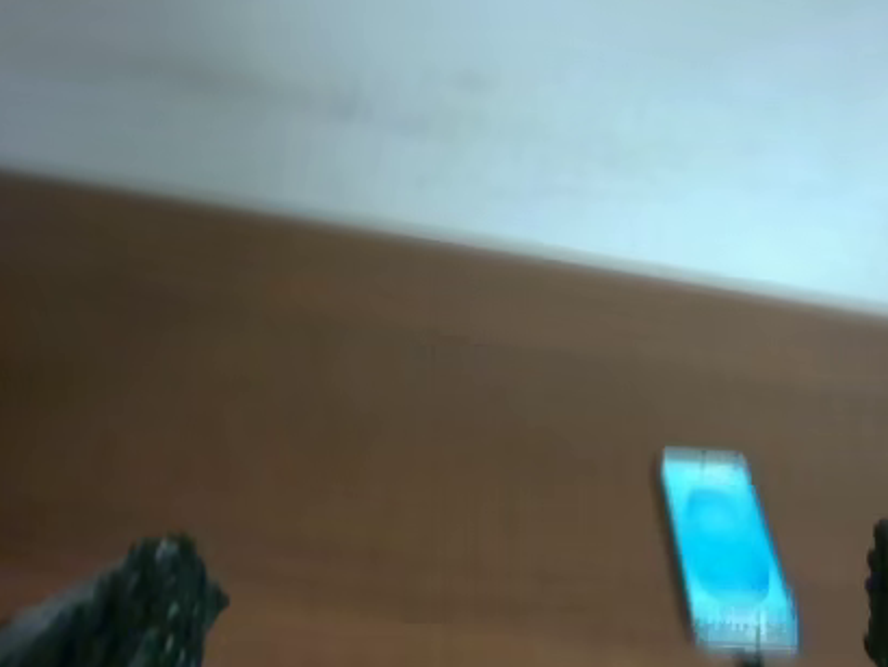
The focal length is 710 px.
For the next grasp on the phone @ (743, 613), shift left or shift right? right
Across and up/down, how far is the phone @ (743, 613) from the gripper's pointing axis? right: 0.123 metres, down: 0.280 metres
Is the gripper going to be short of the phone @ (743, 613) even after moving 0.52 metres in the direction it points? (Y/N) N
